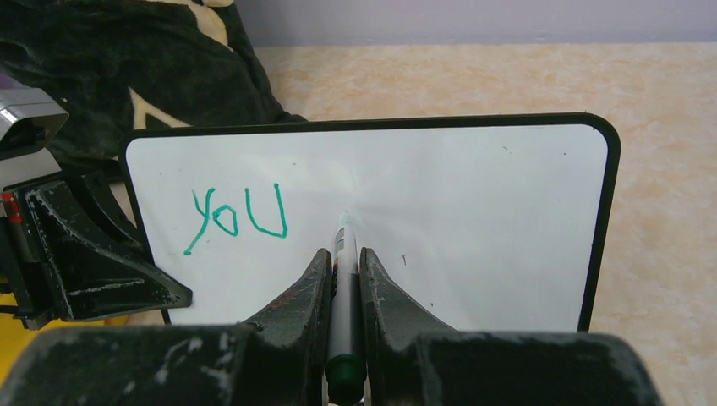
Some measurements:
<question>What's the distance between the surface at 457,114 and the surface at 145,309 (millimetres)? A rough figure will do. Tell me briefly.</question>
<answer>About 402 mm apart.</answer>
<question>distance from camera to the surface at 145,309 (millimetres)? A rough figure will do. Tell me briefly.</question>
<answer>About 267 mm.</answer>
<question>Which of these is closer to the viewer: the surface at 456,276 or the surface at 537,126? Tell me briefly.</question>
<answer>The surface at 537,126, I think.</answer>
